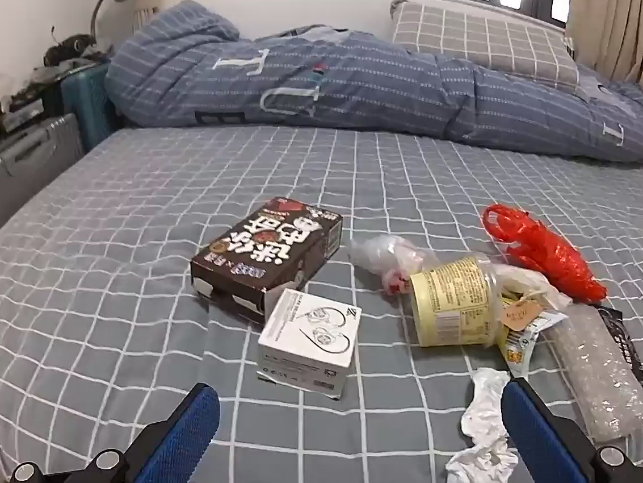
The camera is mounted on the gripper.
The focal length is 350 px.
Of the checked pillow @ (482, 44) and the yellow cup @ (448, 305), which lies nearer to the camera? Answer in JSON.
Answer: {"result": "yellow cup"}
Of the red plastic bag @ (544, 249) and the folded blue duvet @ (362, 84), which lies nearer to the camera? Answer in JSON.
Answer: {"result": "red plastic bag"}
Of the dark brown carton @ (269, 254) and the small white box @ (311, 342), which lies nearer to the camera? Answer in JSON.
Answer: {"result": "small white box"}
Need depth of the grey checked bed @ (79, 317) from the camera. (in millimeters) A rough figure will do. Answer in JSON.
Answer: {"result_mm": 291}
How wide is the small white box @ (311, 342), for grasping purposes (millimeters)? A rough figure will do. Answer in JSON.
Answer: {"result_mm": 70}
